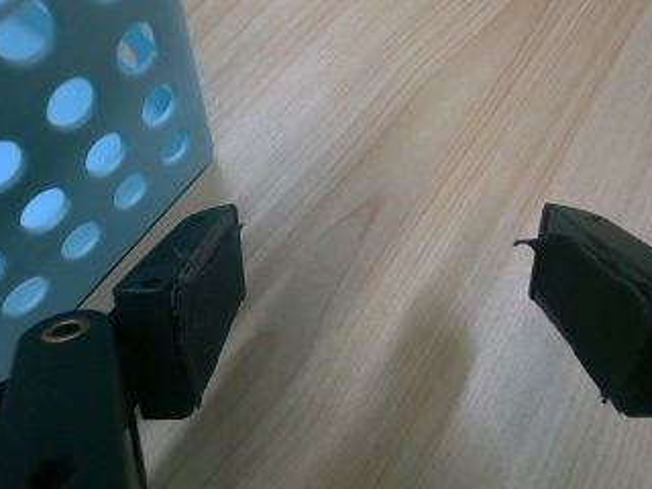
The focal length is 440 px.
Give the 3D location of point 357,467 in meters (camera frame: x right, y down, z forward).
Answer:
(0.007, 0.052, 0.102)

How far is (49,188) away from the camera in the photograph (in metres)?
0.086

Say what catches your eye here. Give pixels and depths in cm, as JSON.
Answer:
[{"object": "basket wall", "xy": [37, 174], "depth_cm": 8.2}]

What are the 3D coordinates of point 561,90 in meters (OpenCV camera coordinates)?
(0.083, -0.055, 0.150)

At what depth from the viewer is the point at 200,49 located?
14.7 centimetres

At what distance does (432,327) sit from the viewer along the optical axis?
115mm

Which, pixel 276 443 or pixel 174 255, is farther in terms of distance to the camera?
pixel 276 443

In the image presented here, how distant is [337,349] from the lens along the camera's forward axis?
112 millimetres

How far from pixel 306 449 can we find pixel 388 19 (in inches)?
5.63

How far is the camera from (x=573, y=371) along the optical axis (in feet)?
0.367

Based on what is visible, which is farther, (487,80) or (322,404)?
(487,80)

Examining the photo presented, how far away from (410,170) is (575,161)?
5.6 centimetres

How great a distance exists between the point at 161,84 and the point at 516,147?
0.347 feet

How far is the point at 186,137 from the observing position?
0.114m

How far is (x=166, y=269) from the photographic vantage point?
0.073 metres

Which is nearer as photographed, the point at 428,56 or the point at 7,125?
the point at 7,125

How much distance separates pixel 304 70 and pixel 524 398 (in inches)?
4.67

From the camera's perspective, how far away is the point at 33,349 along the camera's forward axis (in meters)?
0.064
